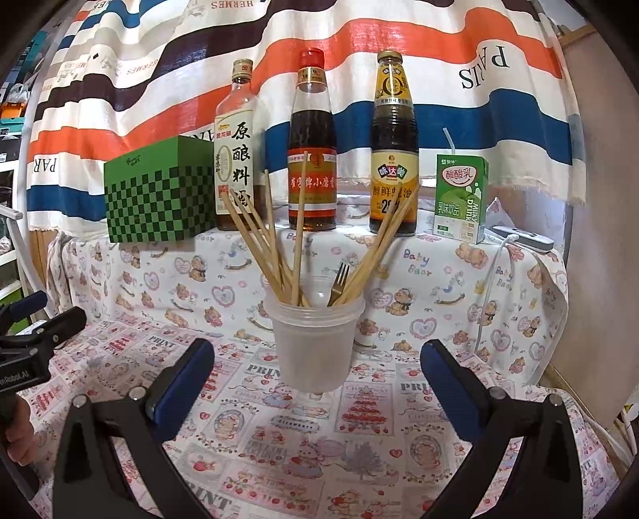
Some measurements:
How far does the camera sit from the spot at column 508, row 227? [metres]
0.289 metres
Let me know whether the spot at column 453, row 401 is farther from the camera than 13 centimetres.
no
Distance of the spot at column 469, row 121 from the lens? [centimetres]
24.9 centimetres
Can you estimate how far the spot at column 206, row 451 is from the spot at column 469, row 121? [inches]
19.1 inches
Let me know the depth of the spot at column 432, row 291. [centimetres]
26.8 centimetres
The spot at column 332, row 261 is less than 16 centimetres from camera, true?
no
